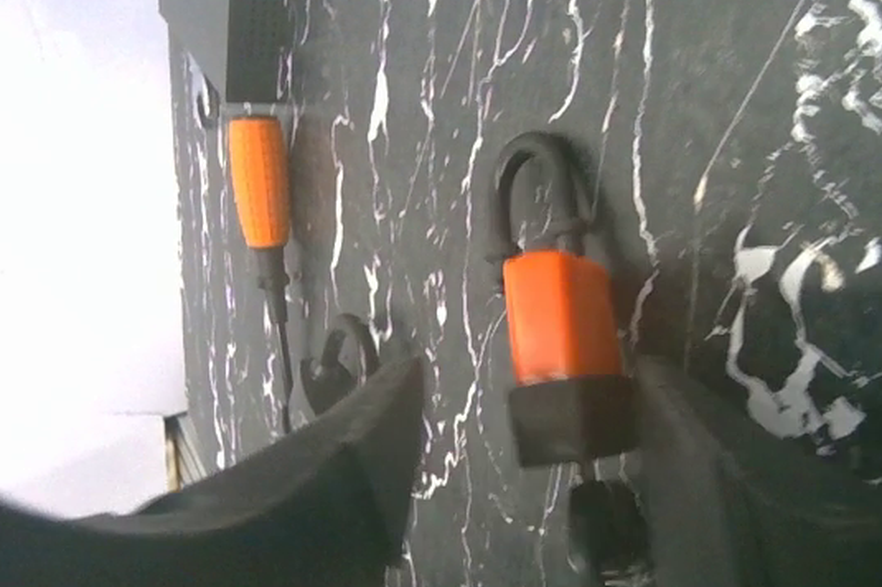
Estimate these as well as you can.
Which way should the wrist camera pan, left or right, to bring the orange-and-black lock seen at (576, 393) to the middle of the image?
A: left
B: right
B
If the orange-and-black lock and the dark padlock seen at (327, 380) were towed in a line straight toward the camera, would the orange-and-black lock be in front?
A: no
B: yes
B
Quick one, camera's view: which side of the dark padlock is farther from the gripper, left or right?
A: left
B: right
A
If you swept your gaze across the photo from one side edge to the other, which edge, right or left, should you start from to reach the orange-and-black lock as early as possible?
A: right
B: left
A
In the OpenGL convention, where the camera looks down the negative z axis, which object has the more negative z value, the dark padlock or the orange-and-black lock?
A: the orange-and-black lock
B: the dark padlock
B
